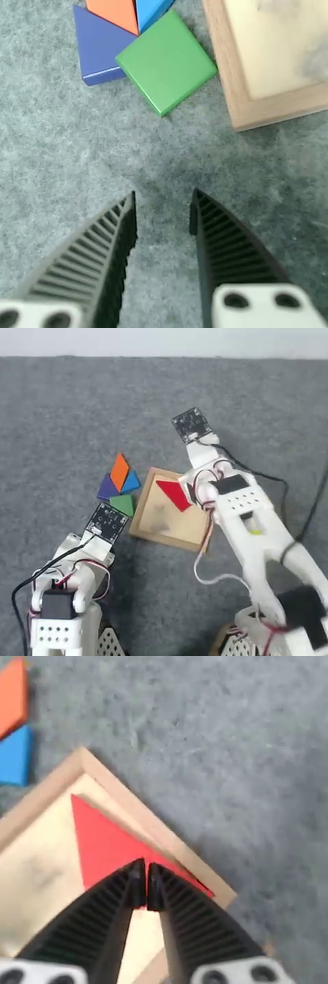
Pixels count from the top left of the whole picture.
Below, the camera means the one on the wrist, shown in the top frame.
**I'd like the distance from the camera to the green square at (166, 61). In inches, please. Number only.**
5.6

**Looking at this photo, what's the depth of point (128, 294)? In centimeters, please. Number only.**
14.5

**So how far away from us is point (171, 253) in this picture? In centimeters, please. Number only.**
14.2

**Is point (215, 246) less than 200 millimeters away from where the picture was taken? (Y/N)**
Y

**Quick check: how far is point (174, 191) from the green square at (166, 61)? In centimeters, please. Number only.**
6.1

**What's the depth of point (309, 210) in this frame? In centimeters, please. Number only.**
12.9

